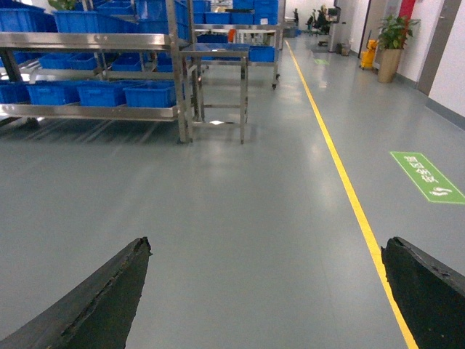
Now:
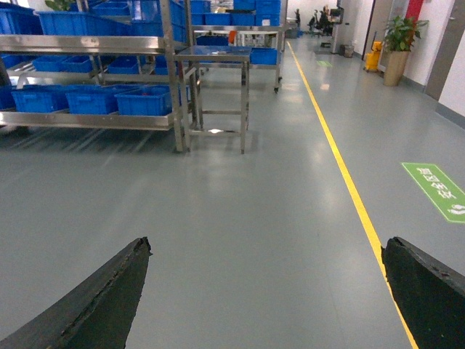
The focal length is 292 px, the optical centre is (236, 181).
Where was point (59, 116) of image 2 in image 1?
[71, 108]
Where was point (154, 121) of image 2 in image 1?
[159, 113]
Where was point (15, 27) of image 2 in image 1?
[32, 25]
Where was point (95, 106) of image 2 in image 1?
[104, 99]
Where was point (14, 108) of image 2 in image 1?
[28, 101]
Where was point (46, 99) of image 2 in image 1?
[59, 93]
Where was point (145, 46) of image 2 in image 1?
[151, 42]
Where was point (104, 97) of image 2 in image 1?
[113, 91]
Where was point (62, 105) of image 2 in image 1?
[73, 98]
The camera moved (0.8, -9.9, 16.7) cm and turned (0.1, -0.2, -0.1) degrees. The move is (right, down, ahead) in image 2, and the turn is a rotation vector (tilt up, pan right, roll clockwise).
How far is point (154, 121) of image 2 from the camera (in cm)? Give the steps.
In image 1: (159, 113)
Lens distortion: small
With the camera's turn undone = (159, 113) rotated by (-0.1, 0.2, 0.1) degrees = (160, 113)
Shift in y = 113 - 121 = -8 px, too small to triangulate
Estimated depth ≈ 217.8 cm
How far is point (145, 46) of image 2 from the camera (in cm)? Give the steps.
In image 1: (151, 42)
Lens distortion: small
With the camera's turn undone = (151, 42) rotated by (-0.1, 0.2, 0.1) degrees = (152, 43)
Shift in x = 152 - 145 = 7 px, too small to triangulate
Estimated depth ≈ 189.7 cm
